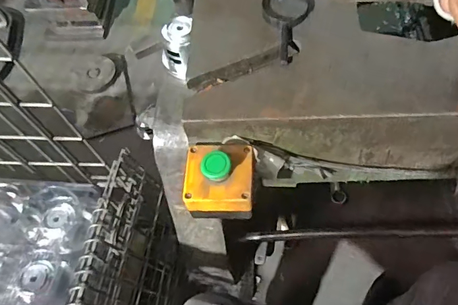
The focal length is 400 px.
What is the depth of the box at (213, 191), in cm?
47.7
